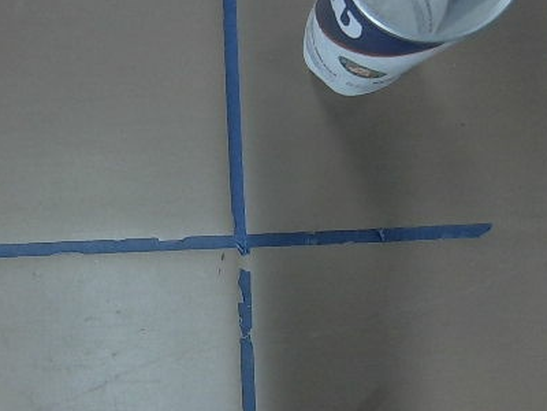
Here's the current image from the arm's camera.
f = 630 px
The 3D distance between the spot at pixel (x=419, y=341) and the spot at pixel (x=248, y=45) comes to 25.6 centimetres.
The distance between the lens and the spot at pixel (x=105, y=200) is 47.1 centimetres.
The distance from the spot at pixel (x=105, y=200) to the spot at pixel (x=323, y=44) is 20.6 centimetres.
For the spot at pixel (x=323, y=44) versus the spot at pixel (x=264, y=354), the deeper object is the spot at pixel (x=264, y=354).
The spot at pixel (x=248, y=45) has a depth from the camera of 46.8 centimetres.
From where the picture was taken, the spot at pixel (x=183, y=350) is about 48.1 centimetres away.
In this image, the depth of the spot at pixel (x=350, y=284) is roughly 48.3 centimetres.
